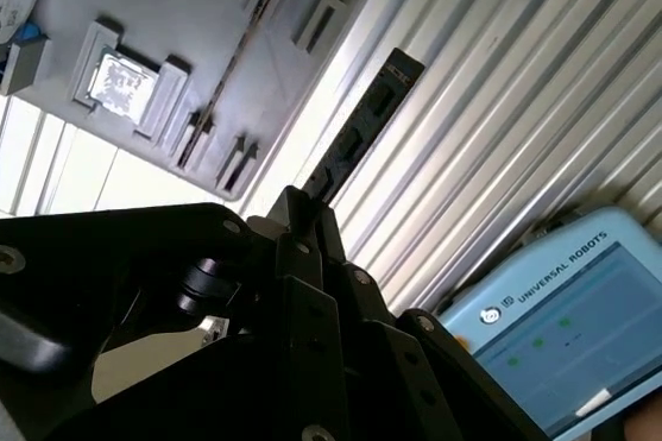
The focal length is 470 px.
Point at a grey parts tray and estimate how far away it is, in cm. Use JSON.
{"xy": [188, 1], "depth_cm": 28.8}
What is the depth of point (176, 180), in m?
0.353
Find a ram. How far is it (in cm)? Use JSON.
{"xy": [365, 119], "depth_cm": 13.5}
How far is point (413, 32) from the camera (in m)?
0.307
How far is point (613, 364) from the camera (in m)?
0.419
